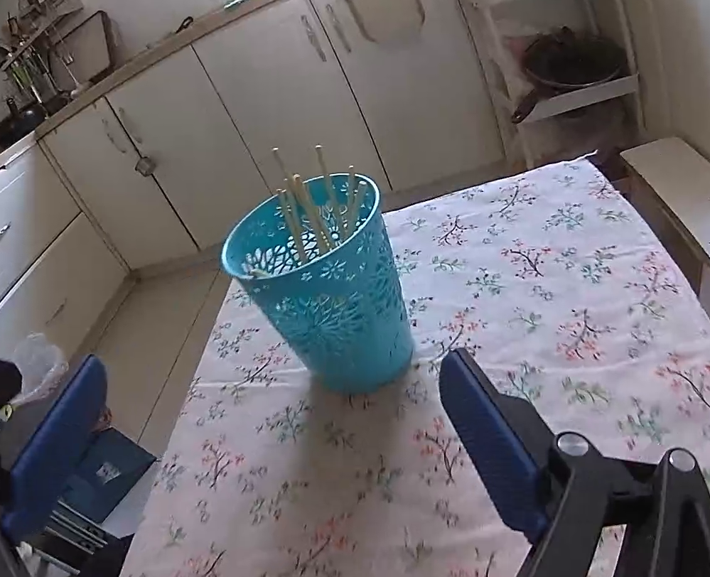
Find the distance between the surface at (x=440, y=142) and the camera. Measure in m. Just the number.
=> 1.218
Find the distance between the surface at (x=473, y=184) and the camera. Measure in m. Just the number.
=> 1.309
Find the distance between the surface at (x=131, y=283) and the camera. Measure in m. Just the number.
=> 1.651
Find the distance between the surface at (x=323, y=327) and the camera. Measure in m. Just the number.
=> 0.322
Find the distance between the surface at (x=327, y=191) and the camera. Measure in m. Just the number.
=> 0.373
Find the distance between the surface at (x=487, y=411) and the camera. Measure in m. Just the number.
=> 0.096
